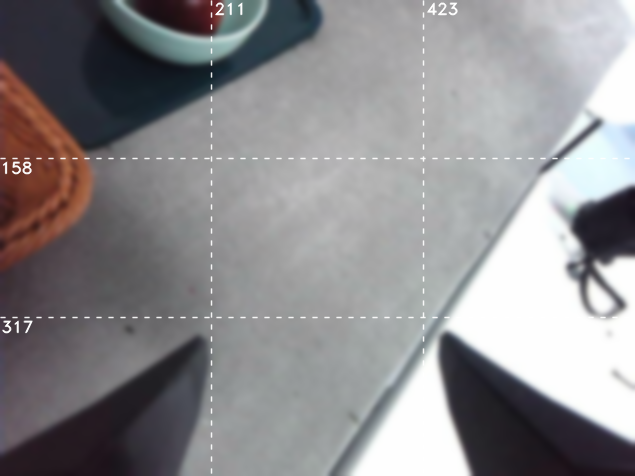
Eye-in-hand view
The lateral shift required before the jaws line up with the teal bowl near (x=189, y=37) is 88 mm to the left.
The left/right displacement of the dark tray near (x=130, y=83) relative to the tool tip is 139 mm to the left.
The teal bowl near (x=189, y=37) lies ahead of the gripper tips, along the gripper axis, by 215 mm.
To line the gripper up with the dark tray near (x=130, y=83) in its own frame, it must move 62 mm up.
